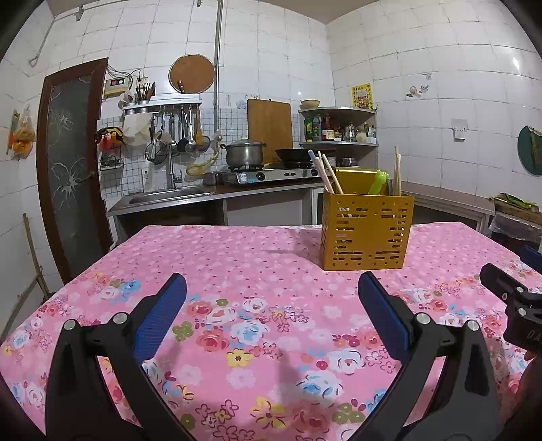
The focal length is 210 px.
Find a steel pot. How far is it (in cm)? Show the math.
Location: (245, 153)
Endpoints: (226, 156), (263, 153)
Span in pixels = sqrt((263 - 226)^2 + (156 - 153)^2) = 37 px
Real span ≈ 24.0 cm
Depth = focal length * real span / span in pixels = 210 * 24.0 / 37 = 136.2 cm
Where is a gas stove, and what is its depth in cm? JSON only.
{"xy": [271, 175], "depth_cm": 125.6}
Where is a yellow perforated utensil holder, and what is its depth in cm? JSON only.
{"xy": [367, 231], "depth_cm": 31.3}
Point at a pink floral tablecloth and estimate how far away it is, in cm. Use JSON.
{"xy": [257, 271], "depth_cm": 33.6}
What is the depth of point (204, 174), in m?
1.51
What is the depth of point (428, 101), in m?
1.16
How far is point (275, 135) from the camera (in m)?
1.75
